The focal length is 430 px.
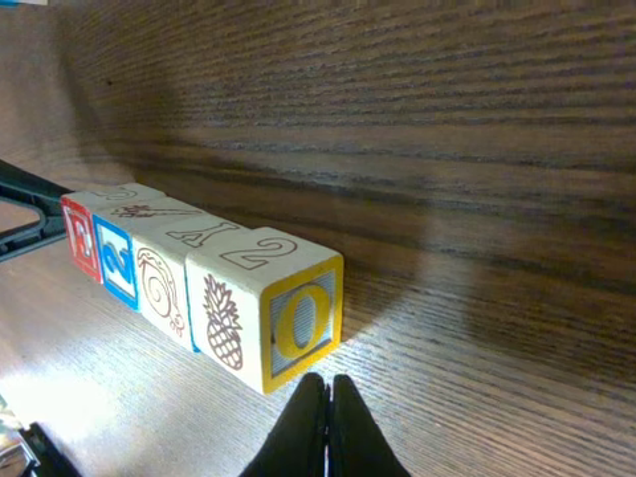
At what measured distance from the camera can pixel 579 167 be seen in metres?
0.074

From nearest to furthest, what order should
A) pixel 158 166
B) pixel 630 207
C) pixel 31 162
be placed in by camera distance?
1. pixel 630 207
2. pixel 158 166
3. pixel 31 162

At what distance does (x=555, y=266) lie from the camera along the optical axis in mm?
80

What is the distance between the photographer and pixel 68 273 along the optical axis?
29.5cm

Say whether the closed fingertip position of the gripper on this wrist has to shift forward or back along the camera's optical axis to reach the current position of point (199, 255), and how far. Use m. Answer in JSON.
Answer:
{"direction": "forward", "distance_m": 0.018}

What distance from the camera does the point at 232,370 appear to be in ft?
0.363

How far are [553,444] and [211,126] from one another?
0.129 meters

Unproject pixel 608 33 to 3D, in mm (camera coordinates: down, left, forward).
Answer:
(-32, -46, 66)

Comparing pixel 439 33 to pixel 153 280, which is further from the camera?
pixel 153 280

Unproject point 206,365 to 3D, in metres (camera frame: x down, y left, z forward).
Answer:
(0.056, 0.049, 0.190)

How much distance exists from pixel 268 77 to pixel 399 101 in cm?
4.3

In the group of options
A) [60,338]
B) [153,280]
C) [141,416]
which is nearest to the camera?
[153,280]

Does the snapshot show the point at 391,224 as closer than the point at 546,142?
No

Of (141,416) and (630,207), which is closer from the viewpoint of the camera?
(630,207)

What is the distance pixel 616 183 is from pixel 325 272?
2.57 inches

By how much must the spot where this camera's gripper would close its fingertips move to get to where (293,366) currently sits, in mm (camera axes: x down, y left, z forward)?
(-2, 8, 15)

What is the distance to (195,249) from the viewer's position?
0.383ft

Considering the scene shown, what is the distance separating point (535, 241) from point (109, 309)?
246 mm

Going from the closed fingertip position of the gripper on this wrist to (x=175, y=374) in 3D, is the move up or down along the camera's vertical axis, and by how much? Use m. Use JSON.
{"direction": "down", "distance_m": 0.033}

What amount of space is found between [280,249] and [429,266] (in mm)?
40

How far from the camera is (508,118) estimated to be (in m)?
0.080

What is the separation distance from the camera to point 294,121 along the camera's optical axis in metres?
0.117

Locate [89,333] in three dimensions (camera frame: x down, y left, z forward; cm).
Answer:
(6.5, 15.7, 29.7)

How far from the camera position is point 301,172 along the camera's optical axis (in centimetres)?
12.0

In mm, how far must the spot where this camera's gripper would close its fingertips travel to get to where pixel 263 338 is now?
19

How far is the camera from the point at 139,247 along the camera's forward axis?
130 mm

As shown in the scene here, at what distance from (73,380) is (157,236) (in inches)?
12.26
